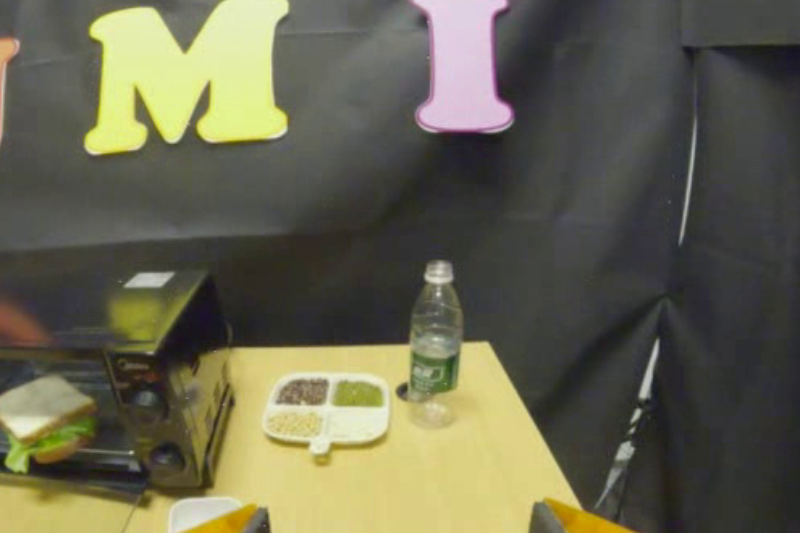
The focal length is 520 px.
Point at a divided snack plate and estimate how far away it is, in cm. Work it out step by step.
Location: (304, 415)
Endpoints: (264, 411), (388, 417)
Span in the image = √((388 − 264)² + (417 − 411)²) = 124 px
Real span ≈ 15.8 cm
Depth = focal length × real span / span in the image = 520 × 15.8 / 124 = 66.3 cm
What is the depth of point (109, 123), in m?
0.73
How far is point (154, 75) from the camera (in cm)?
70.5
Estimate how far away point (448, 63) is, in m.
0.71
